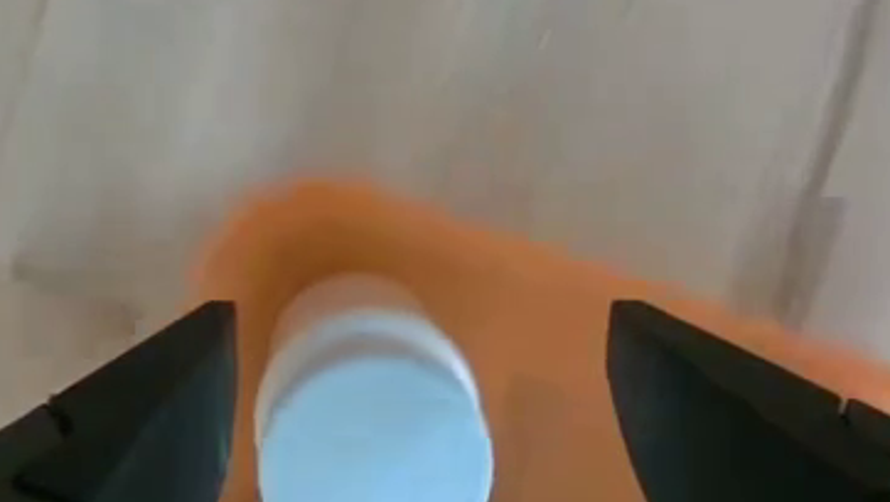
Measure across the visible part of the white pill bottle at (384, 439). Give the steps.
Actual size ≈ 3.4 cm
Edge pixels: (259, 466), (485, 418)
Apparent size = √((485 − 259)² + (466 − 418)²) = 231 px
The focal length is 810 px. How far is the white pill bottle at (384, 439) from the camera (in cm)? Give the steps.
Distance = focal length × actual size ÷ apparent size = 810 × 3.4 ÷ 231 = 11.9 cm
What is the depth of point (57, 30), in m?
0.183
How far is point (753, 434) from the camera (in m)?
0.074
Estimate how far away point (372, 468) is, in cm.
11.7
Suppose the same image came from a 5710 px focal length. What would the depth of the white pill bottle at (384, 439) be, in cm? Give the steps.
Distance = focal length × actual size ÷ apparent size = 5710 × 3.4 ÷ 231 = 84.0 cm
